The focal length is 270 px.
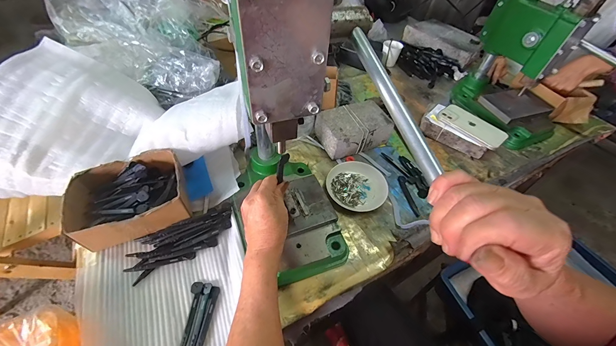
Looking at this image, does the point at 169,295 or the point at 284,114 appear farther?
the point at 169,295

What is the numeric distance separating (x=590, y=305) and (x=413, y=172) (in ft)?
1.178

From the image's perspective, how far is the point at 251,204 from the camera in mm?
353

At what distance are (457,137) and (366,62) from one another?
1.450ft

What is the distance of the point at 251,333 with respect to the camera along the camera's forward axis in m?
0.272

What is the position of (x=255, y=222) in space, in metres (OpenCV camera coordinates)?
(-0.067, 0.064, 0.348)

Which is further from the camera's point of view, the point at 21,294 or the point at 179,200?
the point at 21,294

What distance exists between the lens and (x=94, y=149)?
47.5 cm

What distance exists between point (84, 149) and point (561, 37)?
0.925 m

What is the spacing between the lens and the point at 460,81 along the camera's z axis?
75.9cm

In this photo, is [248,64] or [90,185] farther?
[90,185]

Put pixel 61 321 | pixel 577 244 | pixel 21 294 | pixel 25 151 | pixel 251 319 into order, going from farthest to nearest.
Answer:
pixel 21 294 > pixel 577 244 > pixel 25 151 > pixel 61 321 > pixel 251 319

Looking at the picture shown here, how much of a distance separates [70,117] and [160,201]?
0.213 m

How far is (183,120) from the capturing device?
1.520ft

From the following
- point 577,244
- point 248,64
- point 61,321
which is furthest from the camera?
point 577,244

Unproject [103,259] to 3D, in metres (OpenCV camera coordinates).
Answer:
(-0.319, 0.136, 0.423)

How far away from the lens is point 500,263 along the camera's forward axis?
16.0 cm

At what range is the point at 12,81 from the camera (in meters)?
0.434

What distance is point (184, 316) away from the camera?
0.382m

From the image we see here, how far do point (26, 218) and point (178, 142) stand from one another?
61.1 centimetres

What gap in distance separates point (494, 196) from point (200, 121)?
0.433 metres

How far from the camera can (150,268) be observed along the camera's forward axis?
0.413 m

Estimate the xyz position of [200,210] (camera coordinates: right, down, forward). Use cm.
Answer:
(-19.4, 6.9, 49.1)
